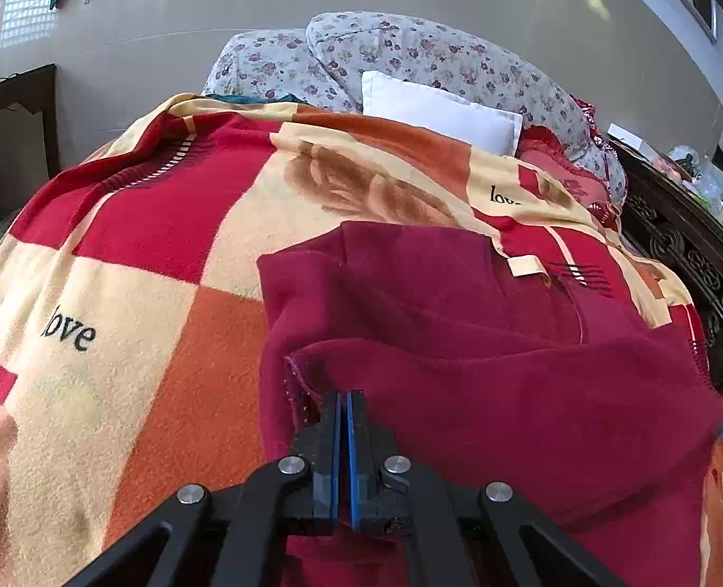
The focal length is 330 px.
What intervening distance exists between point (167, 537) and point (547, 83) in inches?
43.53

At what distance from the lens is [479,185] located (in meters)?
0.421

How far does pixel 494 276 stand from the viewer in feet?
0.701

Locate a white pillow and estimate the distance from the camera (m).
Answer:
(441,113), 0.637 m

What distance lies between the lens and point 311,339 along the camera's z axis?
0.138 meters

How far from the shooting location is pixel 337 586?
95mm

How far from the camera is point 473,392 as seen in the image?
0.500ft

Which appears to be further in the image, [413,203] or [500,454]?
[413,203]

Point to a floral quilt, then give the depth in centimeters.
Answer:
[398, 54], 64.2 centimeters

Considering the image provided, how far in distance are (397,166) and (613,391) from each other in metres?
0.298

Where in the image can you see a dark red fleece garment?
(478, 340)

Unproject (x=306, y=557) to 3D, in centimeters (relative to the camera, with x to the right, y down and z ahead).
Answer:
(-2.1, 10.9, 10.0)

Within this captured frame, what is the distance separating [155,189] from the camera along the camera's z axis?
8.27 inches

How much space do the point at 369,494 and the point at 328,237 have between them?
0.434 ft

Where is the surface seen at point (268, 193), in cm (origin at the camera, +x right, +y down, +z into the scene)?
(-6.9, -7.6, 23.1)

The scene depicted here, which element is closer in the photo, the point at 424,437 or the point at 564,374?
the point at 424,437

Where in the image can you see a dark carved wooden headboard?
(688,254)

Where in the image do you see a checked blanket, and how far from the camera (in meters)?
(133, 275), 0.165 meters

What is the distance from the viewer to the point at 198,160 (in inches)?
11.17

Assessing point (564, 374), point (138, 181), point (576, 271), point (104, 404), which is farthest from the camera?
point (576, 271)

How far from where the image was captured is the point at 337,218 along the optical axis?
22.2 cm

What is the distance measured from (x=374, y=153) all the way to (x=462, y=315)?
0.750 ft
